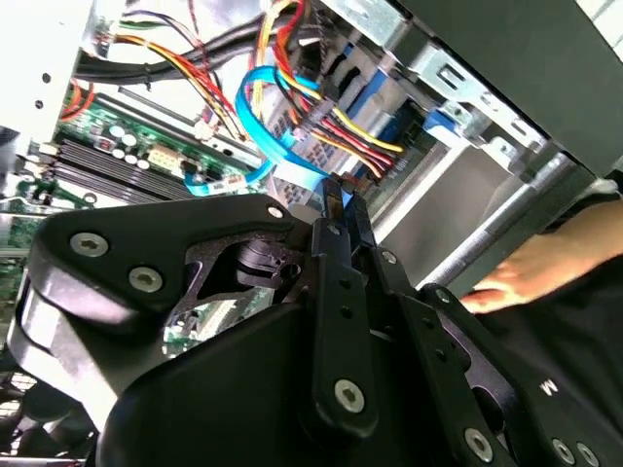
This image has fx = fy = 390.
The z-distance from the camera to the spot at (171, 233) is 0.084 meters.
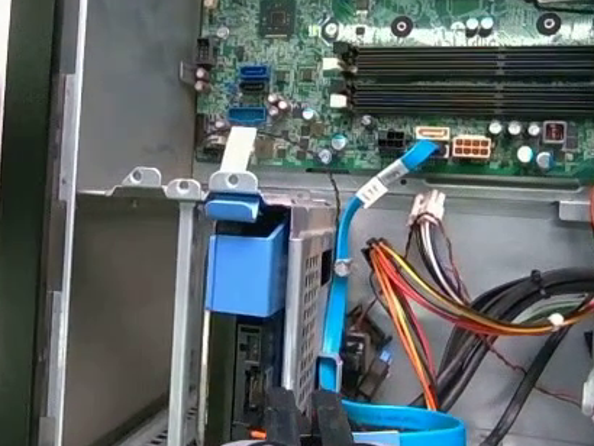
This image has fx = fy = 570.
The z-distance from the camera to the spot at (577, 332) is 0.316 meters.
